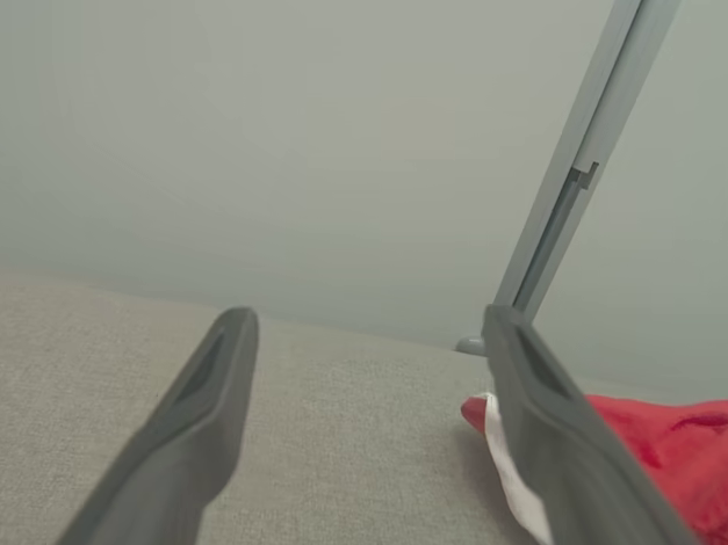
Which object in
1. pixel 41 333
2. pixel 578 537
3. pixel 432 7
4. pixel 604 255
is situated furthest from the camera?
pixel 604 255

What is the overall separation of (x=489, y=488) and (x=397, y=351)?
0.148m

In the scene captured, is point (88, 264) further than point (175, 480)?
Yes

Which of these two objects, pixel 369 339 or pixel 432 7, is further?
pixel 432 7

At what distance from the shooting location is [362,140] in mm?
644

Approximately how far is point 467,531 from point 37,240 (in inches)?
22.73

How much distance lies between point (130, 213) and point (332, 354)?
36.0cm

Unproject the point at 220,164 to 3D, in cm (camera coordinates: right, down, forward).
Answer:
(-15.8, -12.0, 63.7)

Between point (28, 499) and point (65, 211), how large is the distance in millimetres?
472

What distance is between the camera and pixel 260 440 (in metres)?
0.303

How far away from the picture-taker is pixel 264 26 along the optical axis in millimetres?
578

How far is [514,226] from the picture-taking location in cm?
71.4

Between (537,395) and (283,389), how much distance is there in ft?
0.930

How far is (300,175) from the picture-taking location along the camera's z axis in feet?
2.144

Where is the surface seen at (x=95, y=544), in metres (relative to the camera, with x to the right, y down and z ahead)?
(-0.028, 0.029, 0.063)

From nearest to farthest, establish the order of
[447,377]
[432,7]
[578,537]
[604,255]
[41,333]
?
[578,537] → [41,333] → [447,377] → [432,7] → [604,255]

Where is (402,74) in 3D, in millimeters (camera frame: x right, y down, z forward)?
(41, -214, 615)

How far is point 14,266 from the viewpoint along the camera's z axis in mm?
658

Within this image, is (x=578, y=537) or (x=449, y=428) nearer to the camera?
(x=578, y=537)

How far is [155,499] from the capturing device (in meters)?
0.070

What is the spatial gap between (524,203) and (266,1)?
373mm

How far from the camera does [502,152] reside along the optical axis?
2.192 feet

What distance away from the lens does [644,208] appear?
0.723m
